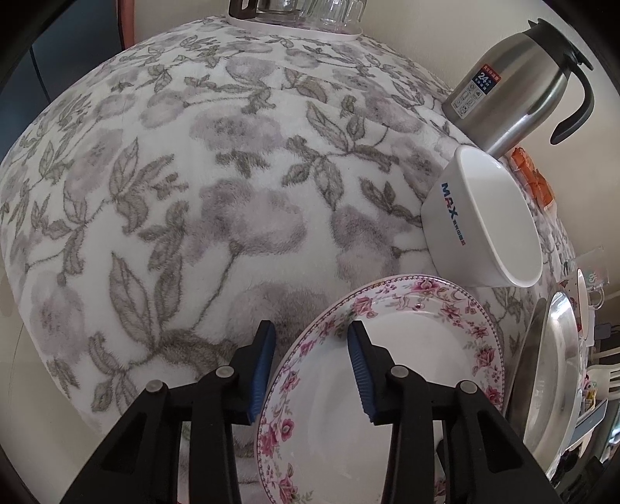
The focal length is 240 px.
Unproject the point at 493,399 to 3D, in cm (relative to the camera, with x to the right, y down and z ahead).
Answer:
(14.3, 10.3, 12.1)

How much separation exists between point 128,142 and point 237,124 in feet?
0.311

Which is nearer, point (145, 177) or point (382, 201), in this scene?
point (145, 177)

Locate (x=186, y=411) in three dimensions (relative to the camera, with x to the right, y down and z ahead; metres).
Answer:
(-0.041, 0.048, 0.061)

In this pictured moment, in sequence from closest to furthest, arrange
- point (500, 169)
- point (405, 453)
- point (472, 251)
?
1. point (405, 453)
2. point (472, 251)
3. point (500, 169)

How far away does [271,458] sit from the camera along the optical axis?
0.086m

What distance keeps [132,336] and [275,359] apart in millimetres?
84

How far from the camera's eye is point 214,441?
4.6 centimetres

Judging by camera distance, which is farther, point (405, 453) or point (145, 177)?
point (145, 177)

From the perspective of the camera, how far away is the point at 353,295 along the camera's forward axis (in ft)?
0.363

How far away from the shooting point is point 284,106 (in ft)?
0.571

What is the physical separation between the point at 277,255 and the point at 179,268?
58 mm

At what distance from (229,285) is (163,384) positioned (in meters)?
0.069

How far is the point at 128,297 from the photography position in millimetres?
108

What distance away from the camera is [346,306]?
0.366 ft

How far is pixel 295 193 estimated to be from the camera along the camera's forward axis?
0.496 ft

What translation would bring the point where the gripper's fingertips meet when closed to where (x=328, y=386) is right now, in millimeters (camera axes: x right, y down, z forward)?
(10, 30, -13)

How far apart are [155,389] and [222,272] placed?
0.250ft

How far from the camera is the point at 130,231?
4.63 inches

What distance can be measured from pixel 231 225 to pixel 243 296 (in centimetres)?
4.3

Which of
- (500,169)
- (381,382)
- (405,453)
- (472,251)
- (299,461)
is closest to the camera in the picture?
(405,453)

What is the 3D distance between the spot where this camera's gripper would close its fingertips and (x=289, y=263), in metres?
0.039

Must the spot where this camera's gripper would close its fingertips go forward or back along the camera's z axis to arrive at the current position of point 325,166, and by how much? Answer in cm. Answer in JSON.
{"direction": "forward", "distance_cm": 3.4}

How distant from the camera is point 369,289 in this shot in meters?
0.114

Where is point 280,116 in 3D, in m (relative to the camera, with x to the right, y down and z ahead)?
(-0.024, -0.125, 0.169)

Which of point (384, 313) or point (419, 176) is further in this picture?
point (419, 176)

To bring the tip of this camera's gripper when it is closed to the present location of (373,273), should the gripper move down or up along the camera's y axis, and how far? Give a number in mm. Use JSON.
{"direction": "up", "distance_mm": 30}
